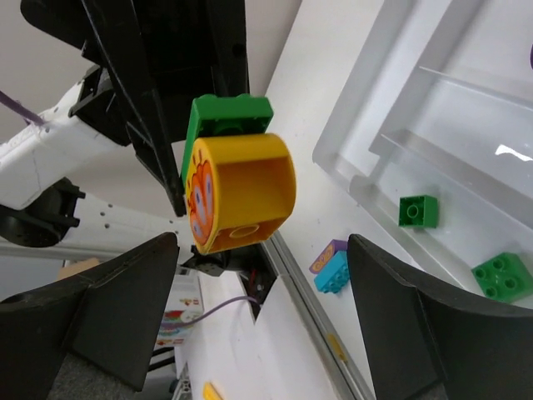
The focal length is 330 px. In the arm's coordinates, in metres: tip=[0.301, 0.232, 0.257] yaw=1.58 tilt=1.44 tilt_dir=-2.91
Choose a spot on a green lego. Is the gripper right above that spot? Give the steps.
Green lego: at (504, 278)
Where the gripper would land: (261, 239)
Offset right in the picture: about -0.001 m
Offset up in the picture: about 0.005 m (measured parallel to the ground, though from here the point appears below the landing spot)
Picture right, in the arm's axes = (cos(yaw), sin(yaw)) = (cos(1.58), sin(1.58)) = (-0.009, 1.000)
Picture up, in the arm's axes = (-sin(yaw), cos(yaw)) = (-1.000, -0.009)
Move = offset right * picture right + offset up * picture up = -0.001 * (-0.009, 1.000) + 0.005 * (-1.000, -0.009) = (-0.005, -0.001) m
New position = tip + move = (0.301, 0.232) + (-0.005, -0.001) = (0.296, 0.231) m
Distance to move = sqrt((-0.005)^2 + (-0.001)^2) = 0.005 m
Lined up (within 0.02 m)? 0.005 < 0.02, so yes
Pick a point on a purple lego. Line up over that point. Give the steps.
Purple lego: at (336, 246)
Where the gripper would land: (261, 239)
Offset right in the picture: about -0.184 m (measured parallel to the ground, though from here the point appears right of the landing spot)
Offset up in the picture: about 0.078 m (measured parallel to the ground, though from here the point appears below the landing spot)
Picture right, in the arm's axes = (cos(yaw), sin(yaw)) = (cos(1.58), sin(1.58)) = (-0.009, 1.000)
Picture up, in the arm's axes = (-sin(yaw), cos(yaw)) = (-1.000, -0.009)
Move = offset right * picture right + offset up * picture up = -0.184 * (-0.009, 1.000) + 0.078 * (-1.000, -0.009) = (-0.076, -0.185) m
New position = tip + move = (0.301, 0.232) + (-0.076, -0.185) = (0.225, 0.047) m
Distance to move = sqrt((-0.076)^2 + (-0.185)^2) = 0.200 m
Already lined up (within 0.02 m)? 0.200 >= 0.02, so no
